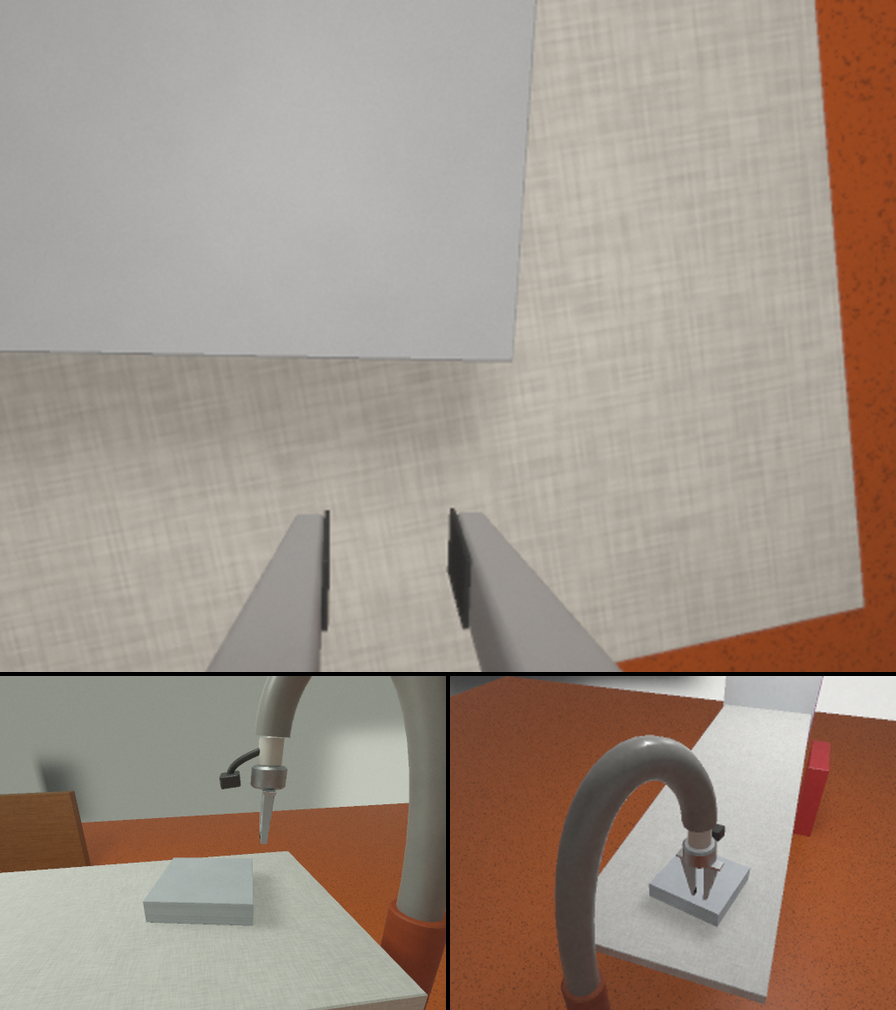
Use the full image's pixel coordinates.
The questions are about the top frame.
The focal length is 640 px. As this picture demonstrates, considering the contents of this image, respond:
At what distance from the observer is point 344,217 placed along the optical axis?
17.4cm

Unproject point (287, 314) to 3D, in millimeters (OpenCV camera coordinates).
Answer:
(-46, -7, 176)

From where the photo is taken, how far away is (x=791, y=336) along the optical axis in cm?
26.0

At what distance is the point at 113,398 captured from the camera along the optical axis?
8.44 inches

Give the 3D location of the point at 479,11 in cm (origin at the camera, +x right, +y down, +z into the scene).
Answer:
(0.8, -8.9, 17.0)

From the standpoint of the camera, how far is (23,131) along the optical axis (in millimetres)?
152

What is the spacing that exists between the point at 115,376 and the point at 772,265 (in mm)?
242

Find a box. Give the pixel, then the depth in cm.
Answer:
(150,34), 15.4 cm

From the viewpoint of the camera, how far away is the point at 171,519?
22.7cm

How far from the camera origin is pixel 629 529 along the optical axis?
264mm

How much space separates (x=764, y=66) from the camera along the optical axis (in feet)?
0.777

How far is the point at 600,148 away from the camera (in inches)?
9.10
